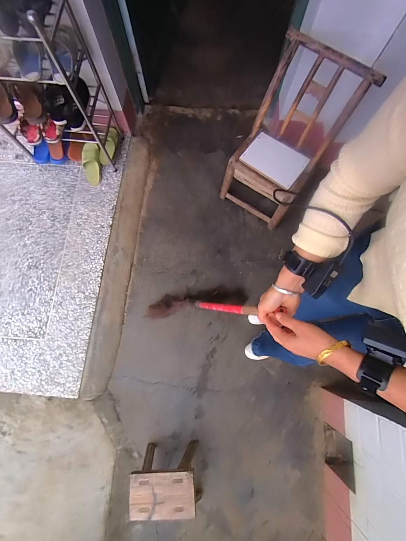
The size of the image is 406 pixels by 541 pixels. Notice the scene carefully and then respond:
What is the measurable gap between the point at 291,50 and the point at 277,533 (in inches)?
76.56

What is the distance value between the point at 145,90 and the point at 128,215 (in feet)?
2.556

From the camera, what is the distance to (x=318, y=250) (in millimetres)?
428

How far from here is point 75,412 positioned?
3.846ft

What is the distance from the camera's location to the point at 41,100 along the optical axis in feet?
3.574

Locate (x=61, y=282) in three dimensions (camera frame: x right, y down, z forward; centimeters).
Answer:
(-75.9, 6.5, 131.2)

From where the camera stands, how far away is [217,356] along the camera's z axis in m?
1.238

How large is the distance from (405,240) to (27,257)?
1.578 meters

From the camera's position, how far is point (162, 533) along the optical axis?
104.5cm

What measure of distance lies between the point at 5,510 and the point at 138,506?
2.357 feet

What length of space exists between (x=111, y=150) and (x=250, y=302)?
116.2 centimetres

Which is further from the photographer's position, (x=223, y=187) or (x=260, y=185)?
(x=223, y=187)

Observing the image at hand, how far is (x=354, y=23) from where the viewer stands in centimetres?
90.0

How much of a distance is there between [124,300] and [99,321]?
0.162m

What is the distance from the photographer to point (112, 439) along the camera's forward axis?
1150mm

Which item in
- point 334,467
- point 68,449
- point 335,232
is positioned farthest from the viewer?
point 68,449

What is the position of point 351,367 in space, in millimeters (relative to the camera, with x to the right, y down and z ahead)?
(217, 142, 358)

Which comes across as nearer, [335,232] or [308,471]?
[335,232]

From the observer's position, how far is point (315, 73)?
91.8 cm

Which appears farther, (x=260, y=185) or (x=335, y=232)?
(x=260, y=185)

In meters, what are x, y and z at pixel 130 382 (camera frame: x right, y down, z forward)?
(-0.352, 0.546, 1.192)

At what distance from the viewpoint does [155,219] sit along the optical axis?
4.628 ft

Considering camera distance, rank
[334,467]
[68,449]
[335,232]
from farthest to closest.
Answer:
[68,449]
[334,467]
[335,232]
